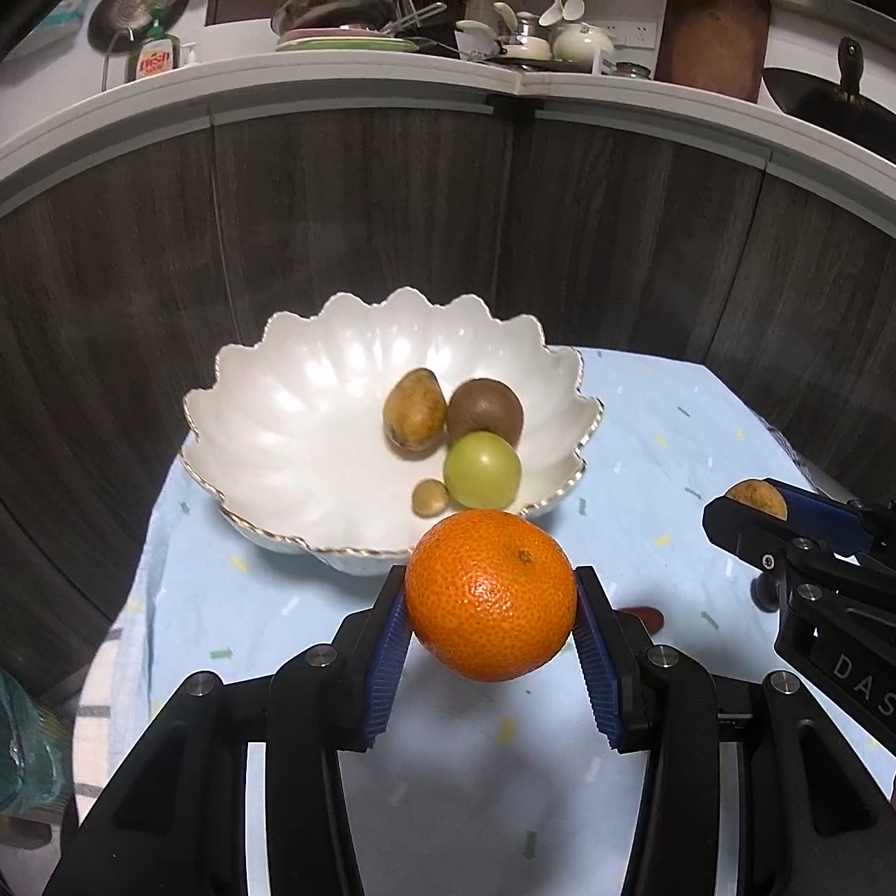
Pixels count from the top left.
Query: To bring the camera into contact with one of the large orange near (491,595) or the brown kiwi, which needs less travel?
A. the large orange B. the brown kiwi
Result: A
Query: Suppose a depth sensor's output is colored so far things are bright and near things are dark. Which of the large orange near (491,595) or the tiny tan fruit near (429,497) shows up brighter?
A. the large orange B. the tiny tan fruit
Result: B
